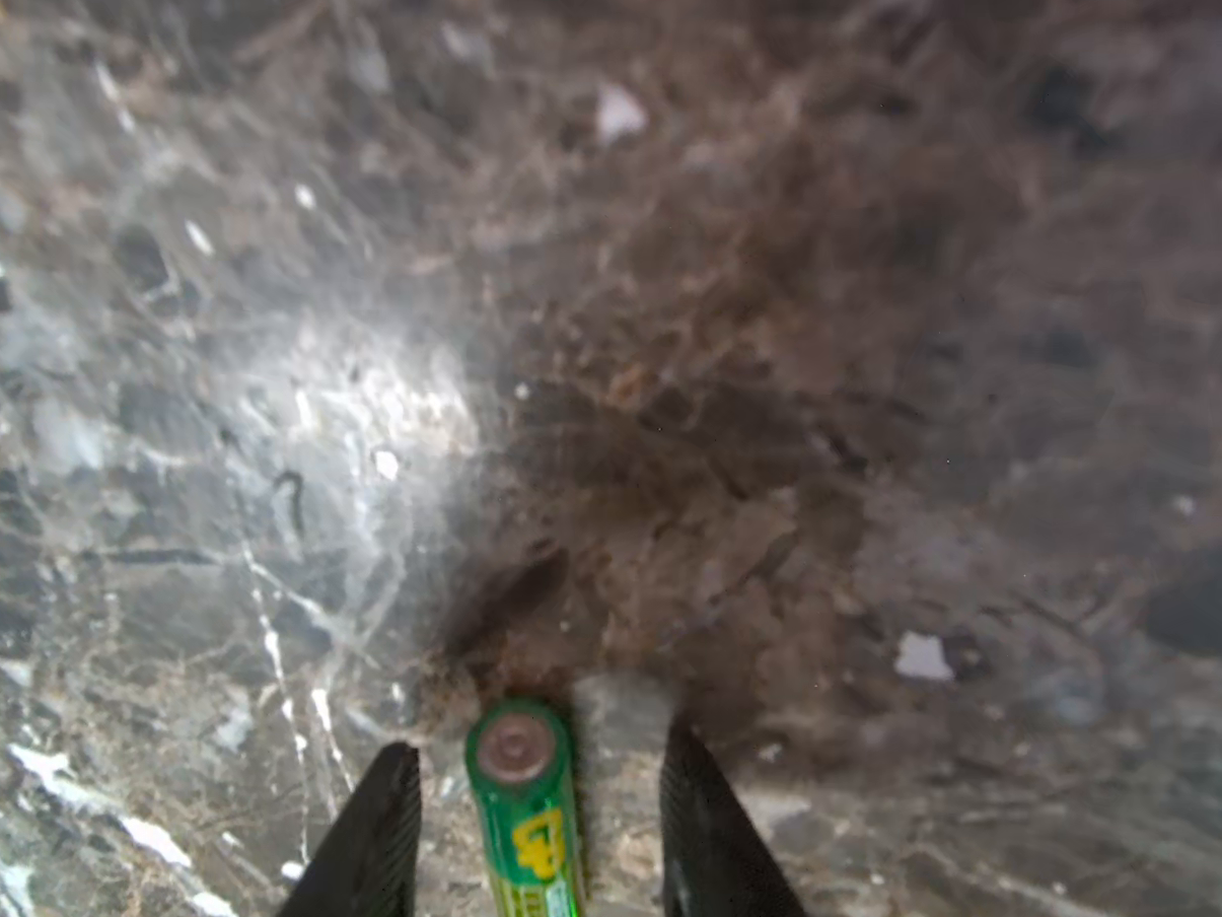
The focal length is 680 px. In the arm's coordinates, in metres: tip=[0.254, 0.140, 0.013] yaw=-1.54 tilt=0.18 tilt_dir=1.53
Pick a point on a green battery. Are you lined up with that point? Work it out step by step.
Green battery: at (518, 739)
Going straight down, the gripper lands at: (538, 772)
Error right in the image ≈ -0.003 m
Error up in the image ≈ 0.008 m
Image right, in the arm's axes = (cos(yaw), sin(yaw)) = (cos(-1.54), sin(-1.54)) = (0.031, -1.000)
Image up, in the arm's axes = (-sin(yaw), cos(yaw)) = (1.000, 0.031)
Move = error right × image right + error up × image up = -0.003 × (0.031, -1.000) + 0.008 × (1.000, 0.031) = (0.008, 0.003) m
Target = tip + move = (0.254, 0.140) + (0.008, 0.003) = (0.262, 0.143) m
Distance to move = √(0.008² + 0.003²) = 0.009 m
Lined up (within 0.02 m)? 0.009 < 0.02, so yes
